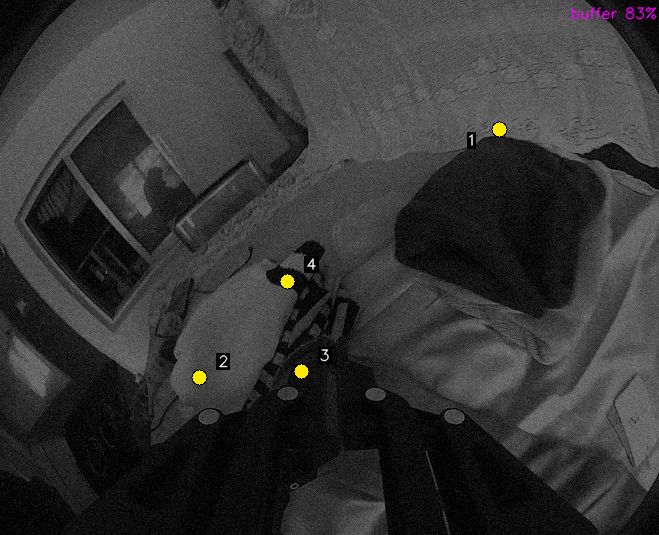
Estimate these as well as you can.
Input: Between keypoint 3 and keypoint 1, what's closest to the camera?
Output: keypoint 3
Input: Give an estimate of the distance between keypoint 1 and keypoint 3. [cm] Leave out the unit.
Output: 52.6
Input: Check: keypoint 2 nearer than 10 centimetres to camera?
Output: No.
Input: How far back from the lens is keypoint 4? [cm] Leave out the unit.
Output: 29.6
